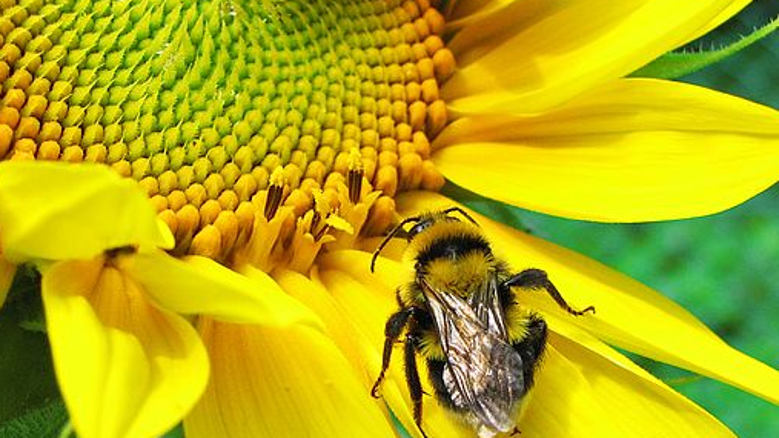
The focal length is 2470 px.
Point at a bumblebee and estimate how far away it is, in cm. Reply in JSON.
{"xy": [466, 325], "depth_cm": 20.6}
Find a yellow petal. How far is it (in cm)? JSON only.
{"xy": [641, 320], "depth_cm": 20.2}
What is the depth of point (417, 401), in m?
0.201
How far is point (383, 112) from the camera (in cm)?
21.4
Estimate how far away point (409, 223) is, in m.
0.212
